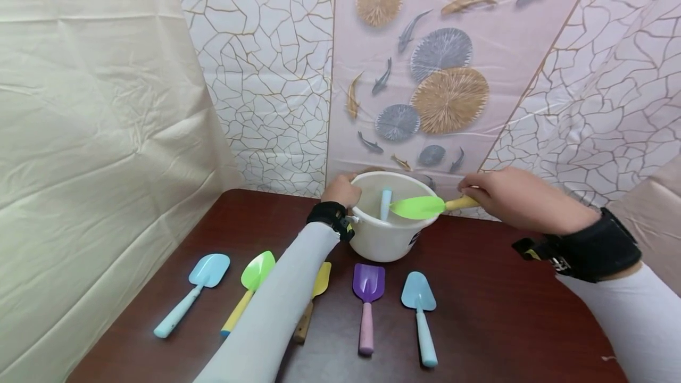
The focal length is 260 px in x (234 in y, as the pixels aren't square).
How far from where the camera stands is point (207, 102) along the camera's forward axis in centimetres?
61.1

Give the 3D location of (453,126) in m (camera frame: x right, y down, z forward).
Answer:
(0.266, -0.161, 0.575)

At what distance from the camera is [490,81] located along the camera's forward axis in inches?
19.64

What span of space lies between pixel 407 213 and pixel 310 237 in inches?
7.22

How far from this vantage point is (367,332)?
476 mm

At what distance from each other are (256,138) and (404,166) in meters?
0.397

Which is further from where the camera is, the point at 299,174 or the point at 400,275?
the point at 299,174

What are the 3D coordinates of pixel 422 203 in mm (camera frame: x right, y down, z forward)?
(165, 27, 483)

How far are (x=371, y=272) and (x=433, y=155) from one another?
0.350m

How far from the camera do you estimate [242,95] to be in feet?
1.888

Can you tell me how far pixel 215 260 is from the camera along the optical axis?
582 millimetres

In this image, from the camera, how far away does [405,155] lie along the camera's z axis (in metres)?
0.645

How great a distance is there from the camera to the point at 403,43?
18.76 inches

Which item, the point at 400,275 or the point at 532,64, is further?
the point at 400,275

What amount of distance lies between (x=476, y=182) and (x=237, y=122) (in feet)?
1.782

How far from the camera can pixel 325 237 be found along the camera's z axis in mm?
441

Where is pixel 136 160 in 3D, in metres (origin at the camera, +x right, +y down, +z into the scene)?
(-0.349, -0.060, 0.452)

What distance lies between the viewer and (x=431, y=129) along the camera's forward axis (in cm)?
58.5

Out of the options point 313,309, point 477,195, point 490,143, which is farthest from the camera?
point 490,143

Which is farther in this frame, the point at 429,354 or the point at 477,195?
the point at 429,354

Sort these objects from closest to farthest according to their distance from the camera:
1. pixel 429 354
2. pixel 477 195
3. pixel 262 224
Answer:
pixel 477 195 < pixel 429 354 < pixel 262 224

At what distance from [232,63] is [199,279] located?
0.507 meters

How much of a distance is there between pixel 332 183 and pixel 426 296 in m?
0.339
